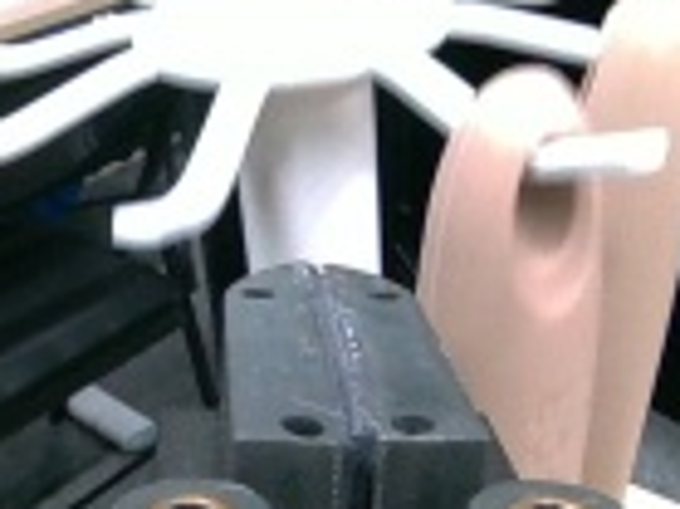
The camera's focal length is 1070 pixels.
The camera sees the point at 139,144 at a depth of 51.3 inches.
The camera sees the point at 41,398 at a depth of 47.1 inches.
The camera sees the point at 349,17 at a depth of 5.2 inches.
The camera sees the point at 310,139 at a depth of 5.7 inches.
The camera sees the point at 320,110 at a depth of 5.6 inches.
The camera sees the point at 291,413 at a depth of 3.5 inches.
